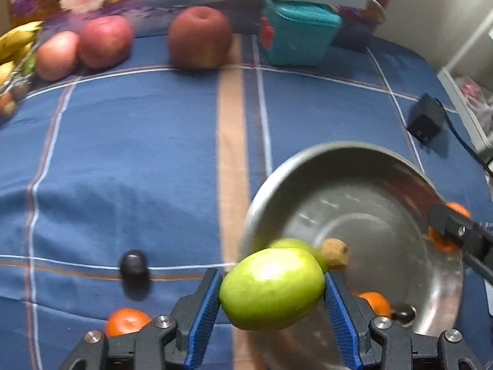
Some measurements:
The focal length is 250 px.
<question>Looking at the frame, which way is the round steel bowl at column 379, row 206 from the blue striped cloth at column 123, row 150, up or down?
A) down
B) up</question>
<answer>A)</answer>
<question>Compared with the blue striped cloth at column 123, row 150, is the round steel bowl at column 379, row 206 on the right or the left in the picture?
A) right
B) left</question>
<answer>A)</answer>
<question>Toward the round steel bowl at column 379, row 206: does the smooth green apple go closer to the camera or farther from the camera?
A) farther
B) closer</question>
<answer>A)</answer>
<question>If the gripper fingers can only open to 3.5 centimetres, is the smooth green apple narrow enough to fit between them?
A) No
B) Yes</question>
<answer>A)</answer>
